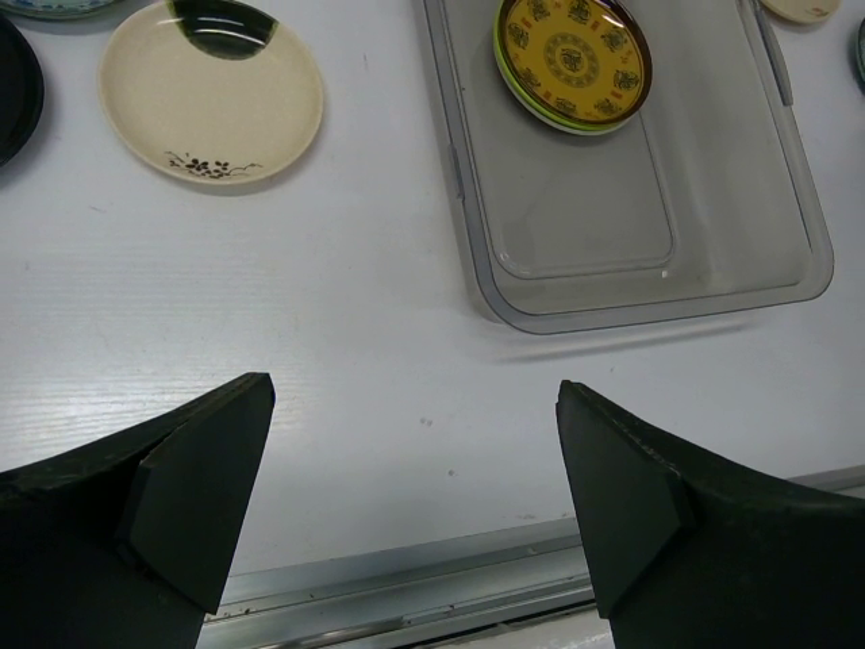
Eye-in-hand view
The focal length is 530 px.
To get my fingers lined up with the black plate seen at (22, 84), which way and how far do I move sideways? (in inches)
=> That's 10.4 inches to the left.
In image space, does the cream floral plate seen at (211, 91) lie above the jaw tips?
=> Yes.
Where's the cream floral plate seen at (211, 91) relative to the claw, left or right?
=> I'd say left.
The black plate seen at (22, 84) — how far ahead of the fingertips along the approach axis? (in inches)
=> Still 10.1 inches.
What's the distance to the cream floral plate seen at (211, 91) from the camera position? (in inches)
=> That's 15.2 inches.
